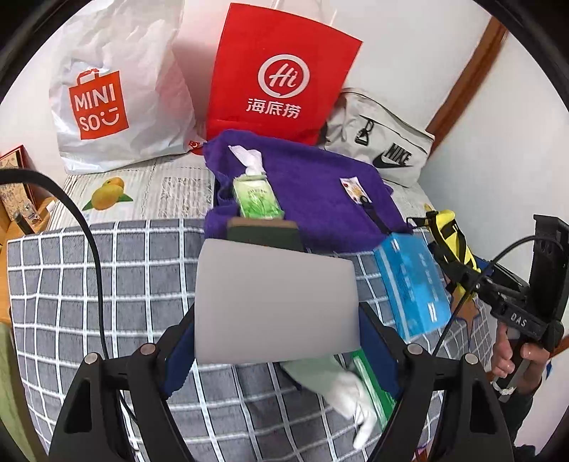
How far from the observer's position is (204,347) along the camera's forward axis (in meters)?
0.077

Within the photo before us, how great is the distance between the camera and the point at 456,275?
0.158 meters

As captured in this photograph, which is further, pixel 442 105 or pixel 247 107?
pixel 442 105

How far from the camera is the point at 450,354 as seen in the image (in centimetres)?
25.7

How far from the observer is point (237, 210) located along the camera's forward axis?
0.847 feet

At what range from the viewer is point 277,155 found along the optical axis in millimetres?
382

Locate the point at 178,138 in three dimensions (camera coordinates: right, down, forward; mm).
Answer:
(-165, -175, 293)

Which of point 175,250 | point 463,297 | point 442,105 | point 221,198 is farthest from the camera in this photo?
point 442,105

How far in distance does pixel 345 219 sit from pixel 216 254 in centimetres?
29.6

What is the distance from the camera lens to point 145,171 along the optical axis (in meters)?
0.287

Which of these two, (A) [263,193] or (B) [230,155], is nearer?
(A) [263,193]

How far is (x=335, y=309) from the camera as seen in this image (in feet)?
0.335

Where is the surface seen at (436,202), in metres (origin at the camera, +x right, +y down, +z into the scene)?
(0.576, -0.162, 0.645)

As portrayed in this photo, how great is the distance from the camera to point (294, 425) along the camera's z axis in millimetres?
172

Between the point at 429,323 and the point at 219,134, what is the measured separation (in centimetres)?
44.1

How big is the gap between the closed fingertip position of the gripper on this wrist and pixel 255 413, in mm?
137

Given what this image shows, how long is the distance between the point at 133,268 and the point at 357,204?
371 mm

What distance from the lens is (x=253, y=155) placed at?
1.133 feet

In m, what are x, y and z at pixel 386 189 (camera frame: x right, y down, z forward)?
(0.217, -0.118, 0.403)

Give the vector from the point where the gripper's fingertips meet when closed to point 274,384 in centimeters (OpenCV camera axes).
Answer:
(-0.6, 10.8, 6.4)

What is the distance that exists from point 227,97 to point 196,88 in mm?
68

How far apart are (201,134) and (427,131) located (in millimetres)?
746

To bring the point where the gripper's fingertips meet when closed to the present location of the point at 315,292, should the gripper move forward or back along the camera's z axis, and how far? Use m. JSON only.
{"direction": "back", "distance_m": 0.029}

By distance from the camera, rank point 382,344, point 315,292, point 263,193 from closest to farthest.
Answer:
point 382,344
point 315,292
point 263,193

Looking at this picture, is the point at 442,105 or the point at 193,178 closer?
the point at 193,178

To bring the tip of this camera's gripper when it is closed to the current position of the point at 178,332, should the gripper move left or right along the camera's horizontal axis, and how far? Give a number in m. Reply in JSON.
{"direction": "left", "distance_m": 0.043}

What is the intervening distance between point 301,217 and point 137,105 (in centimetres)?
28.2
